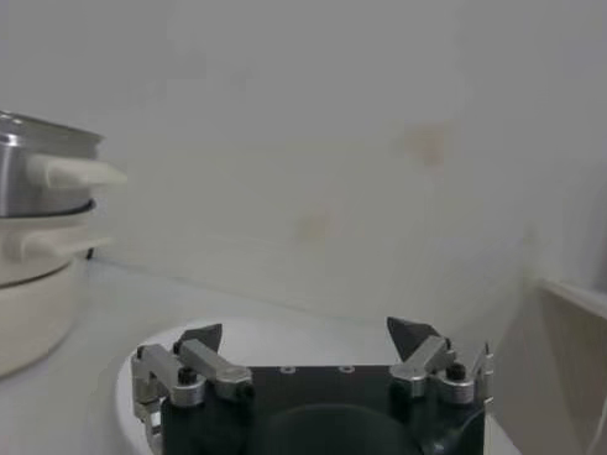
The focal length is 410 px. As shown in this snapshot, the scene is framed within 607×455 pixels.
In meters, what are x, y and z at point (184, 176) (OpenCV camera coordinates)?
(-0.197, -0.084, 0.668)

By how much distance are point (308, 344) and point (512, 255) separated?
1.254ft

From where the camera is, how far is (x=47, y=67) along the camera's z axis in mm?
670

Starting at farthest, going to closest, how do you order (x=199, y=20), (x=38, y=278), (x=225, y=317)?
(x=199, y=20) → (x=225, y=317) → (x=38, y=278)

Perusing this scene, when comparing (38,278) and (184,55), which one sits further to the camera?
(184,55)

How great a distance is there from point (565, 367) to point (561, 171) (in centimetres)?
33.5

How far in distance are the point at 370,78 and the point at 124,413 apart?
56.4 centimetres

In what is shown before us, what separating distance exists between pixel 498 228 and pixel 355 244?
0.775 feet

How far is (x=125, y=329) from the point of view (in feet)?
1.584

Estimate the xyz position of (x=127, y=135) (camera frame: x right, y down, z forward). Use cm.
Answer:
(-29.5, -15.4, 67.4)

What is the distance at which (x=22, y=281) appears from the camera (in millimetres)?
331

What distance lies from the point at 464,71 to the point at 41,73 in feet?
2.279

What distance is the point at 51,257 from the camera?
31.8 cm

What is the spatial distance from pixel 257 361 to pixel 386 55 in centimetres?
49.3

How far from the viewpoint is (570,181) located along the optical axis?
2.194ft

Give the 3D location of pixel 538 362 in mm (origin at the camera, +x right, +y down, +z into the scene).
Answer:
(404, 233, 707)

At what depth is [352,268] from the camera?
0.686m

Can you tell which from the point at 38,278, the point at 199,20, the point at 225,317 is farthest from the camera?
the point at 199,20

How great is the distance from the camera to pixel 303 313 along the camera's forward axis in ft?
2.223

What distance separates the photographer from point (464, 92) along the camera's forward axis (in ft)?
2.132

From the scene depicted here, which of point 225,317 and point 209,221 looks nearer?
point 225,317

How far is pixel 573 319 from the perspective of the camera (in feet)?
2.262

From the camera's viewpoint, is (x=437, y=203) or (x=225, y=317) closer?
(x=225, y=317)
